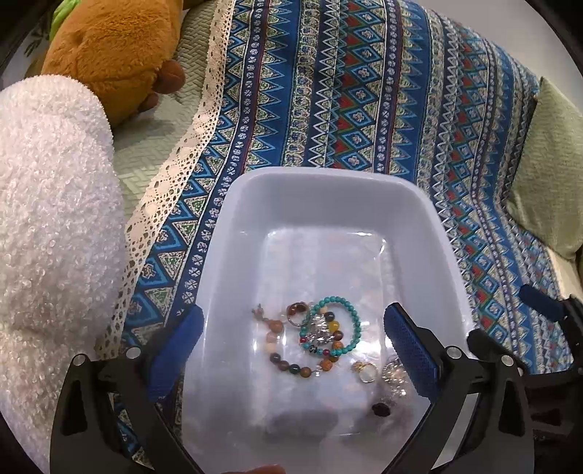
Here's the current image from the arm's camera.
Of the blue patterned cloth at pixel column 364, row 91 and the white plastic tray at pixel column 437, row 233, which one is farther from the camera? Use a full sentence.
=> Looking at the white plastic tray at pixel column 437, row 233 and the blue patterned cloth at pixel column 364, row 91, the one further back is the blue patterned cloth.
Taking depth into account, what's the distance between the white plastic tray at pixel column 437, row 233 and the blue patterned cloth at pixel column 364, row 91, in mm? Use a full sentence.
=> Between the white plastic tray at pixel column 437, row 233 and the blue patterned cloth at pixel column 364, row 91, the distance is 237 millimeters.
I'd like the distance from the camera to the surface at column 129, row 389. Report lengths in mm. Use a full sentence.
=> From the look of it, the surface at column 129, row 389 is 42 millimeters from the camera.
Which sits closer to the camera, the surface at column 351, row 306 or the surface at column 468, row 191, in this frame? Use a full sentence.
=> Checking the surface at column 351, row 306 against the surface at column 468, row 191, the one with less depth is the surface at column 351, row 306.
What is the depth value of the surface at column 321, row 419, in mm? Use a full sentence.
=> The camera's distance to the surface at column 321, row 419 comes out to 150 millimeters.
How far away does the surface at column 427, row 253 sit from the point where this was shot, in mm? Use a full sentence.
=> Along the camera's viewing axis, the surface at column 427, row 253 is 192 millimeters out.
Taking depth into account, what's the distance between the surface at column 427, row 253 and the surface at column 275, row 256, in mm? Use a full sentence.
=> The actual distance between the surface at column 427, row 253 and the surface at column 275, row 256 is close to 161 millimeters.
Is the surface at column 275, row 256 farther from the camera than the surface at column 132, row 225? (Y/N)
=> Y
